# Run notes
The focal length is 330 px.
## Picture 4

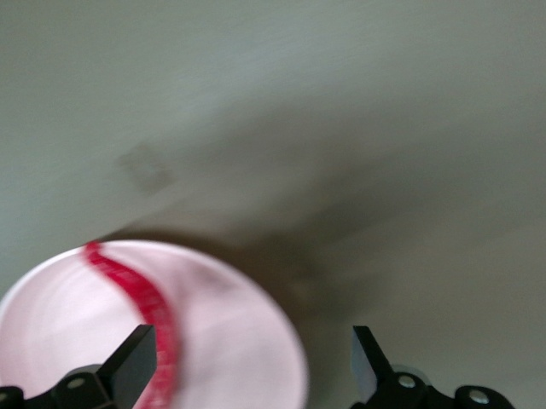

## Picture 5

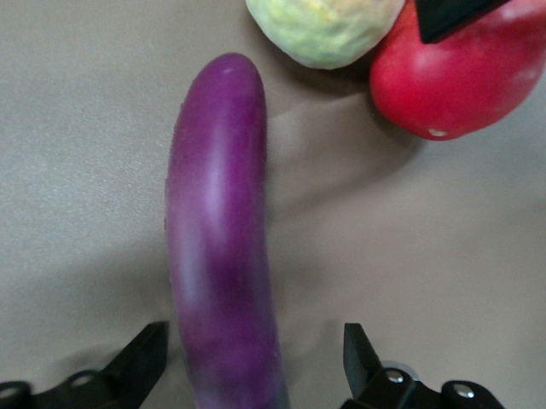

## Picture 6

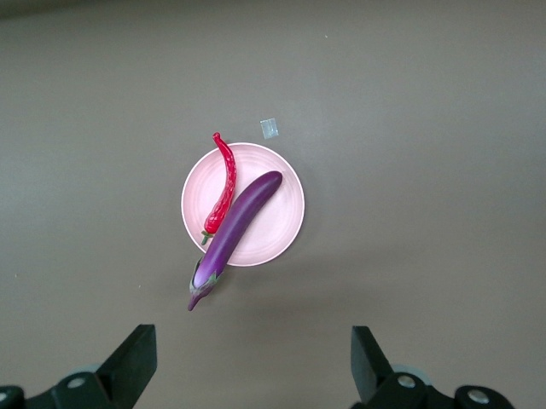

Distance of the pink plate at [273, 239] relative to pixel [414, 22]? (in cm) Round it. 41 centimetres
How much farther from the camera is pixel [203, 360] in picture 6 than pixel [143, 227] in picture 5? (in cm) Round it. 42 centimetres
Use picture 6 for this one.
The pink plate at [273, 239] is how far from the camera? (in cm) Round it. 54 centimetres
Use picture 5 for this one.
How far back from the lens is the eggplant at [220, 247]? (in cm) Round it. 12 centimetres
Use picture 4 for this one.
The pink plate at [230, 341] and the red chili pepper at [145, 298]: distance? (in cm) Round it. 6 centimetres
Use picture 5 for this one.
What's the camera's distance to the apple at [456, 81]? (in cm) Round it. 13 centimetres
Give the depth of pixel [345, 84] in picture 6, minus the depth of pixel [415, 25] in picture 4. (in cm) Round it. 36 centimetres
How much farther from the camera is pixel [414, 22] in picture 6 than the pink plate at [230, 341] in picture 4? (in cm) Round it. 31 centimetres
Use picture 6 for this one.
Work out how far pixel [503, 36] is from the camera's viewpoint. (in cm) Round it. 51 centimetres
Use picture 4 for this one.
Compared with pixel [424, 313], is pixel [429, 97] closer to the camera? Yes
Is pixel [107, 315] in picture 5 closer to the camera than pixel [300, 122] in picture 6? Yes
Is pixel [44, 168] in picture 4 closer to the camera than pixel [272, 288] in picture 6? Yes
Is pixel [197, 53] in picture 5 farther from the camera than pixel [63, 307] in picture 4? No
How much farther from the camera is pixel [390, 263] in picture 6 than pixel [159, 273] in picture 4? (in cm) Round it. 34 centimetres
